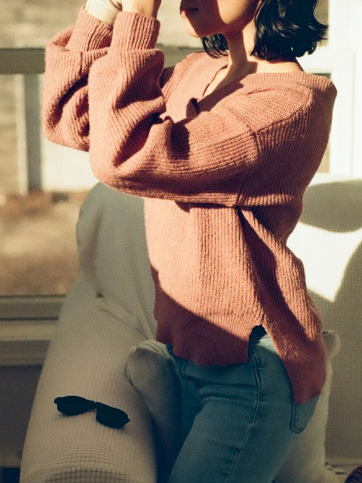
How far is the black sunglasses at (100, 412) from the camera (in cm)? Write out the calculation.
Edge pixels: (53, 401), (129, 421)
Physical size ≈ 12.9 cm
Apparent size = √((129 - 53)² + (421 - 401)²) = 79 px
Focal length ≈ 930 px
Depth = focal length · physical size / apparent size = 930 · 12.9 / 79 = 151.9 cm
